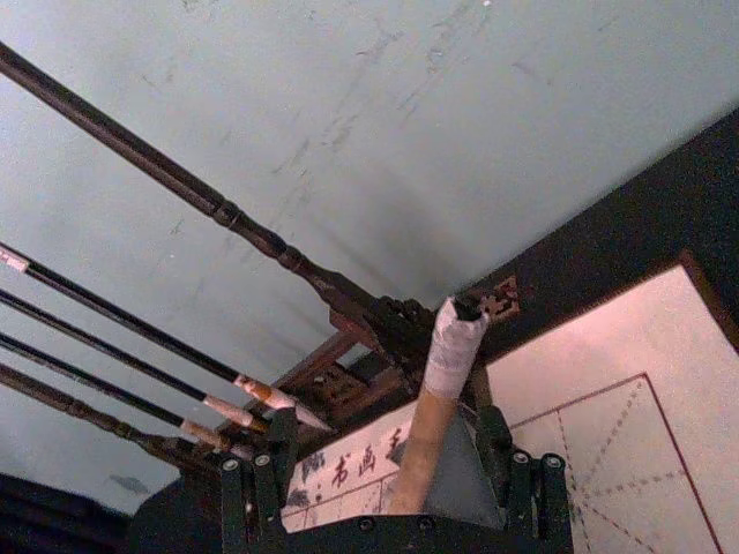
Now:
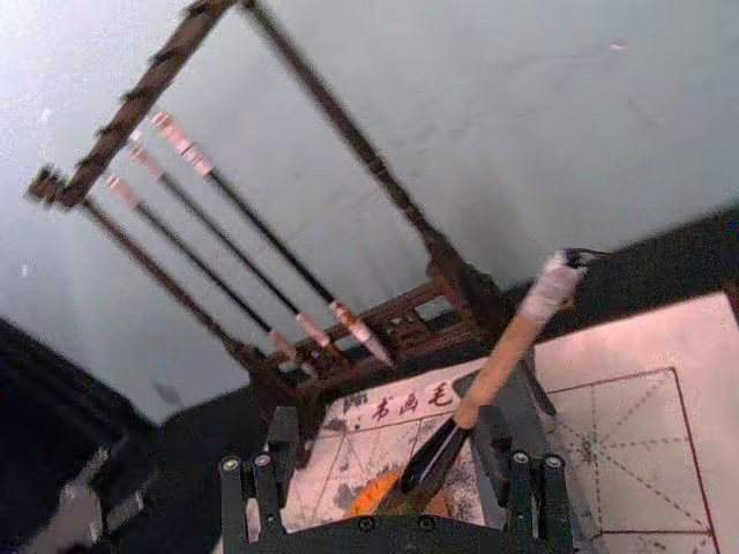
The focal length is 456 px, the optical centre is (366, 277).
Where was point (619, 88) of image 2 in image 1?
[502, 49]
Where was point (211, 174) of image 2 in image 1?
[35, 270]
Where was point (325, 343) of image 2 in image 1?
[247, 422]
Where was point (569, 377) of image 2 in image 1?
[531, 403]
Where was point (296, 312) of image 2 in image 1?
[201, 397]
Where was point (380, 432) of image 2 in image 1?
[342, 501]
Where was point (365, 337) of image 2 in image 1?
[289, 406]
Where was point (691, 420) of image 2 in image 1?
[681, 445]
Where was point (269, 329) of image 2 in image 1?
[181, 421]
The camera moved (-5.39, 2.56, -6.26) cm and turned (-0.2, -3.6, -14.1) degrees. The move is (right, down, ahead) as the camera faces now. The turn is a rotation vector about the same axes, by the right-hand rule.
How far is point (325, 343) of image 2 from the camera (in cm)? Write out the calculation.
Same point in image 1: (247, 422)
Lens distortion: small
With the camera's turn undone = (247, 422) rotated by (0.2, 3.6, 14.1) degrees = (246, 389)
Parallax in x = 246 - 325 = -79 px
Pixels from centre = 246 - 366 = -120 px
Depth = (focal length × move right - pixels from centre × move ahead) / parallax = (456 × (-5.39) - (-120) × (-6.26)) / (-79) = (-2457.84 - 751.2) / (-79) = -3209.04 / (-79) = 40.6 cm
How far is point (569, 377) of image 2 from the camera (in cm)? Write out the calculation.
Same point in image 1: (531, 403)
Lens distortion: small
With the camera's turn undone = (531, 403) rotated by (0.2, 3.6, 14.1) degrees = (527, 445)
Parallax in y = 445 - 377 = 68 px
Pixels from centre = 445 - 277 = 168 px
Depth = (focal length × move down - pixels from centre × move ahead) / parallax = (456 × 2.56 - 168 × (-6.26)) / 68 = (1167.36 - (-1051.68)) / 68 = 2219.04 / 68 = 32.6 cm
